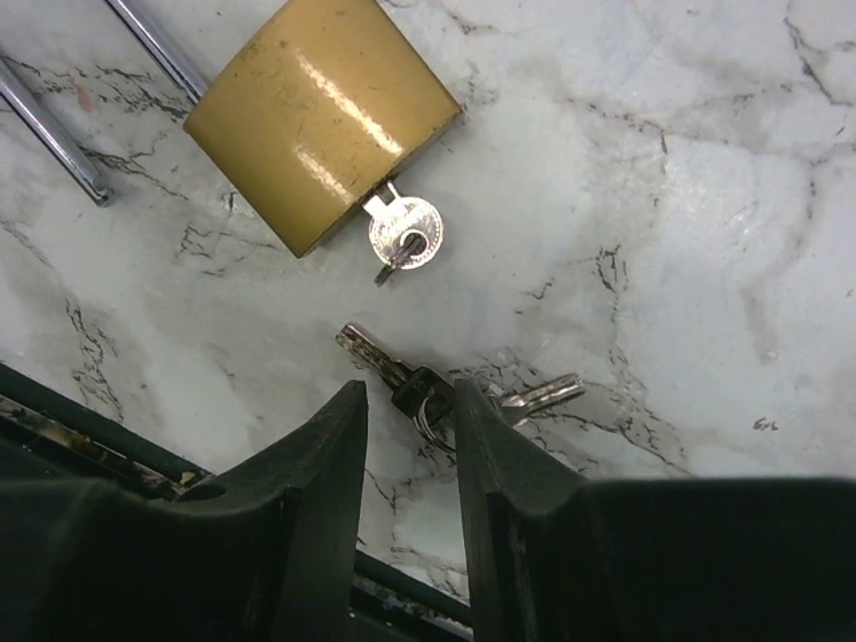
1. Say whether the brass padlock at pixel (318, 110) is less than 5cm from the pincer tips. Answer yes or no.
No
